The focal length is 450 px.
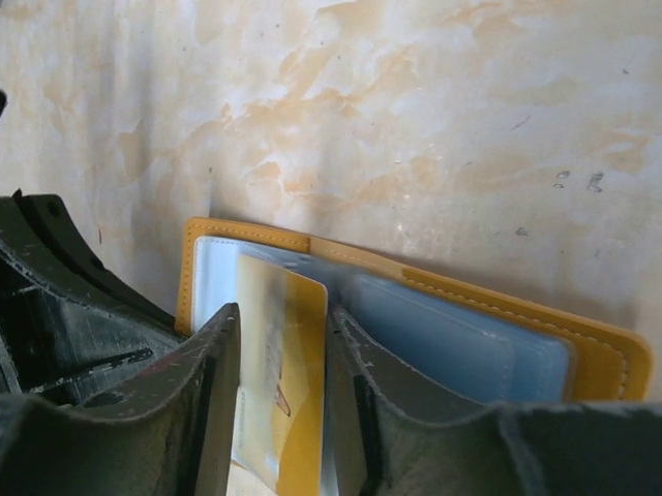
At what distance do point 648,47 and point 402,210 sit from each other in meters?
0.065

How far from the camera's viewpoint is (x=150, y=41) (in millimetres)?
213

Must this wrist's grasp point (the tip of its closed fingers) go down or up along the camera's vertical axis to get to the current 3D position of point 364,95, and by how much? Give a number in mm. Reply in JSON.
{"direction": "up", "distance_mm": 69}

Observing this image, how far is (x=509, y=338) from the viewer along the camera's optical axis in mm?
104

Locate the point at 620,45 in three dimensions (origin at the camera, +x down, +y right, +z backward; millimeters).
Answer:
(-43, 61, -99)

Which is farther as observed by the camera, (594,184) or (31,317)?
(31,317)

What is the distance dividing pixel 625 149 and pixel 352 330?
74mm

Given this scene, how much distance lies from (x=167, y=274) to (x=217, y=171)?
0.219 ft

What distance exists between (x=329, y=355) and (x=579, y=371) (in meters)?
0.064

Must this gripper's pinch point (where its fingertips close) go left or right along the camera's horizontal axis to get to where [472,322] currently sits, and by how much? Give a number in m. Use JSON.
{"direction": "right", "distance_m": 0.050}

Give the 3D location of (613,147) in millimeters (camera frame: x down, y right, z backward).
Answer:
(-22, 61, -101)

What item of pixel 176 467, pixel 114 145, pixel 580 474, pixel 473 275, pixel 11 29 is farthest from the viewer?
pixel 11 29

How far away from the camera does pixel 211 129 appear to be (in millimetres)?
188

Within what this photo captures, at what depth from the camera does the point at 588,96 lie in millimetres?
103

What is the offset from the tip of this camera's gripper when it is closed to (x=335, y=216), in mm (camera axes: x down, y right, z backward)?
(-32, 17, -2)

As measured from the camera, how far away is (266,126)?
0.168 meters

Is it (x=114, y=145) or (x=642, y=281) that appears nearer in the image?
(x=642, y=281)

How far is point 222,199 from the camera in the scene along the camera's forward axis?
7.38 inches

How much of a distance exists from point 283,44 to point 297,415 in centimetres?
12.8

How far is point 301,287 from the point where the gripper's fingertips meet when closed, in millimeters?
15

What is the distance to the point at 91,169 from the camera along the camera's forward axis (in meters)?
0.267

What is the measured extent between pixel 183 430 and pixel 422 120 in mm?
101

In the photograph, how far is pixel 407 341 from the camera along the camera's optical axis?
12.2 cm

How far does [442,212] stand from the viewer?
0.127 m

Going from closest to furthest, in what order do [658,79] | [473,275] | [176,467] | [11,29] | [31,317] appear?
[176,467], [658,79], [473,275], [31,317], [11,29]

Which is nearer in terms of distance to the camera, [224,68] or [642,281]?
[642,281]

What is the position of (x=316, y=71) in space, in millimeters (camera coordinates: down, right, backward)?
(-59, -5, -150)
